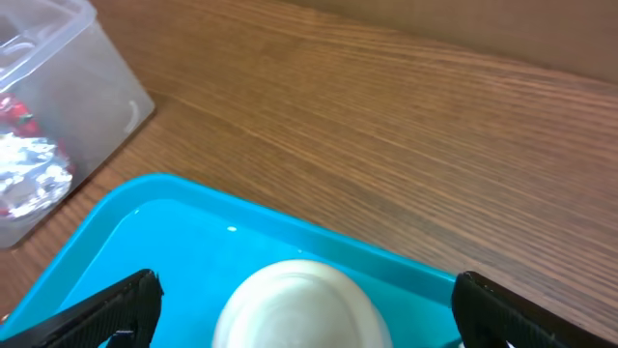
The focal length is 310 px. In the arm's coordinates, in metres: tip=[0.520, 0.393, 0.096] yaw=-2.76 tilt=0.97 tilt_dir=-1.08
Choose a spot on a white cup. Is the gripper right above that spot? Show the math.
White cup: at (294, 302)
Spot straight below the gripper: (310, 293)
Offset right in the image ~ -0.006 m
Offset up in the image ~ -0.003 m
Image right, in the arm's axes = (cos(yaw), sin(yaw)) = (cos(-2.76), sin(-2.76)) = (-0.928, -0.372)
Image up, in the arm's axes = (-sin(yaw), cos(yaw)) = (0.372, -0.928)
Move = offset right * image right + offset up * image up = -0.006 * (-0.928, -0.372) + (-0.003) * (0.372, -0.928) = (0.004, 0.005) m
Target = tip + move = (0.520, 0.393) + (0.004, 0.005) = (0.524, 0.398) m
Distance to move = sqrt(0.004**2 + 0.005**2) = 0.006 m
Lined up (within 0.02 m)? 0.006 < 0.02, so yes
